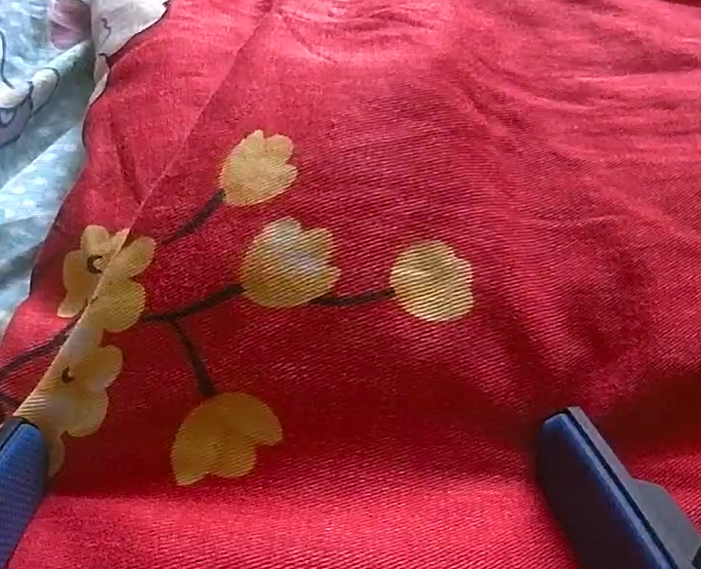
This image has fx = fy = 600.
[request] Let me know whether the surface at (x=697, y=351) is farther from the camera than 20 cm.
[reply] no
